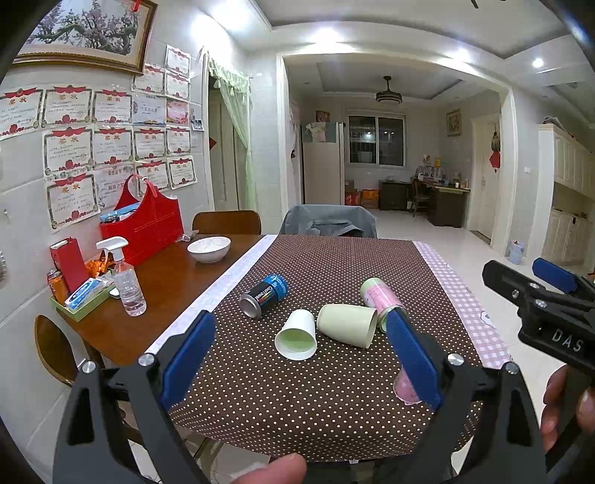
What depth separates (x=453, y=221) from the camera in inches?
139.10

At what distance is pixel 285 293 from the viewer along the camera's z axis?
0.56 meters

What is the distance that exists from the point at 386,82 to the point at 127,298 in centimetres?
483.0

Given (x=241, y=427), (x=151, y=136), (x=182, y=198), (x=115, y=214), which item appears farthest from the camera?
(x=182, y=198)

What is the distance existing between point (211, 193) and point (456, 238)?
350.5 centimetres

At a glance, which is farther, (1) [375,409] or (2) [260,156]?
(2) [260,156]

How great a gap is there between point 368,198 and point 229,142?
3.47m

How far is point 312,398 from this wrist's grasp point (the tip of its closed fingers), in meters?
0.26

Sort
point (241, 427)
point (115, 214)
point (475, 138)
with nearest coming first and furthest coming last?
1. point (241, 427)
2. point (115, 214)
3. point (475, 138)

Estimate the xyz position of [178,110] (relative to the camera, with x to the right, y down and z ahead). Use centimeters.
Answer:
(-80.1, -92.6, 116.0)

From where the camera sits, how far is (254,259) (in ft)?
2.65

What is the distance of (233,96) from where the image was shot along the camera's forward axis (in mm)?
1807

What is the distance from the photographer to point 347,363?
1.223ft

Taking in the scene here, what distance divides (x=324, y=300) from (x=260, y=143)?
2.35m

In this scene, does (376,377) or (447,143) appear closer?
(376,377)

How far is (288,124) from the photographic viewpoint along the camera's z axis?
2575 mm

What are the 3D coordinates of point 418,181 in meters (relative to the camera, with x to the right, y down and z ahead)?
(2.533, -1.454, 4.240)

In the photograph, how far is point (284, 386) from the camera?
1.076 ft

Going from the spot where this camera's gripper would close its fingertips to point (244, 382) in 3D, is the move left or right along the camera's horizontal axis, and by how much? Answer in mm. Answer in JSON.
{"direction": "left", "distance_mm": 93}

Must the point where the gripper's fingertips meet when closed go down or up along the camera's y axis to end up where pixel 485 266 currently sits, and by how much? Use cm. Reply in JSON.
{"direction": "up", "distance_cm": 2.3}

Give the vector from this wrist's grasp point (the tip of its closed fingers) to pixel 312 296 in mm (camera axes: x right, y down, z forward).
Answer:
(34, 87, 453)

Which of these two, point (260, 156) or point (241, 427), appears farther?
point (260, 156)

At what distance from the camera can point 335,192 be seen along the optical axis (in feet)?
13.29

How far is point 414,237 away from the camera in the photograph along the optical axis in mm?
3127

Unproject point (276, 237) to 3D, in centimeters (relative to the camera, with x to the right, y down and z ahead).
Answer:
(-10.0, -5.5, 103.1)

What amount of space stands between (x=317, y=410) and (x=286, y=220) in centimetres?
107.3

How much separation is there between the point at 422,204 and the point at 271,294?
4.65 m
